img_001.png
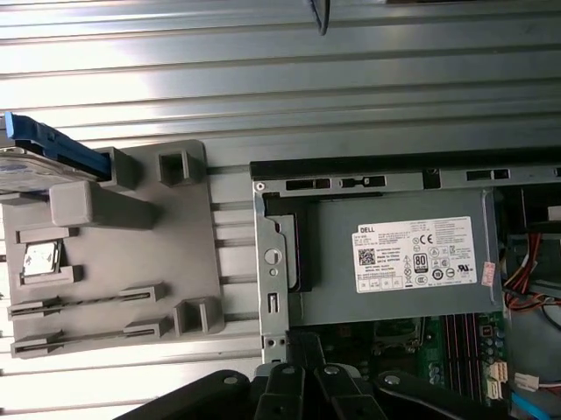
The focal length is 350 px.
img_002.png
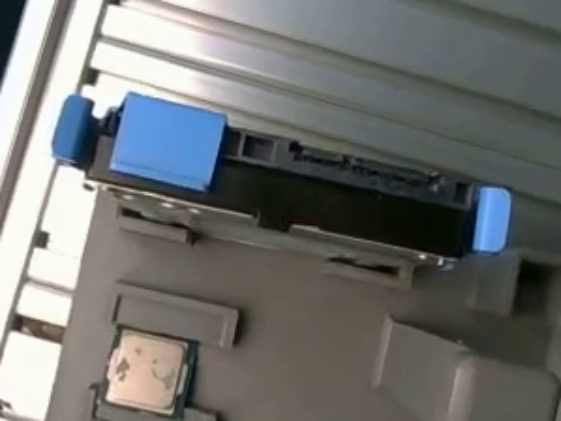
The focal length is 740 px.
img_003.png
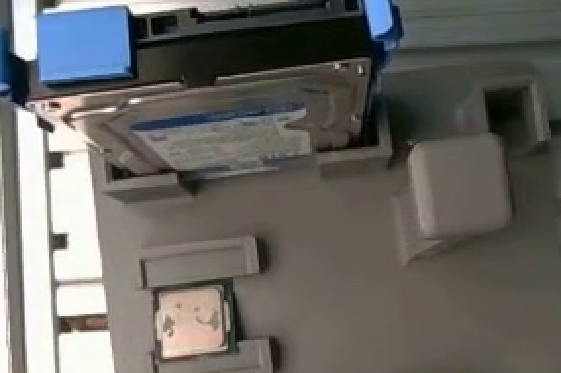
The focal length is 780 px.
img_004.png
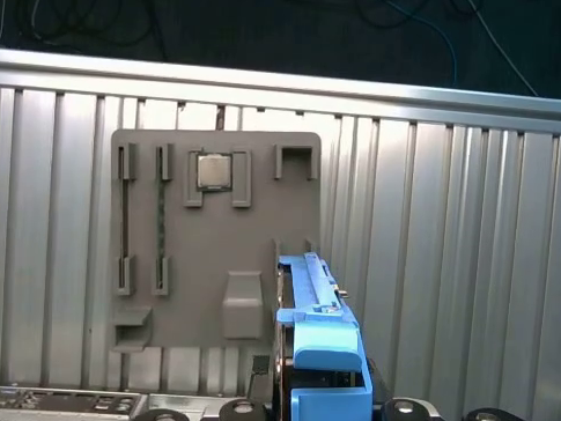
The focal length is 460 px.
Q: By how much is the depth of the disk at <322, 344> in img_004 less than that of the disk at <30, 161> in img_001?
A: 0.133 m.
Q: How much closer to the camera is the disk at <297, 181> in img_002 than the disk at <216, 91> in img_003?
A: 0.037 m.
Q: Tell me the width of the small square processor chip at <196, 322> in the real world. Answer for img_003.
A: 0.033 m.
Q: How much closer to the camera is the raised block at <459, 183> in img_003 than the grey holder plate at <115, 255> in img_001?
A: 0.130 m.
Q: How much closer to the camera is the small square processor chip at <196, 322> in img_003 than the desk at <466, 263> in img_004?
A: 0.131 m.
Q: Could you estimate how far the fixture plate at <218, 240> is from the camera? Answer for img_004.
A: 0.457 m.
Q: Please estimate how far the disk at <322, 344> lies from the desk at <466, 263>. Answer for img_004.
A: 0.413 m.
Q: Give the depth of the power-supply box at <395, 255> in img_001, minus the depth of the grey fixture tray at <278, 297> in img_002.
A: -0.119 m.
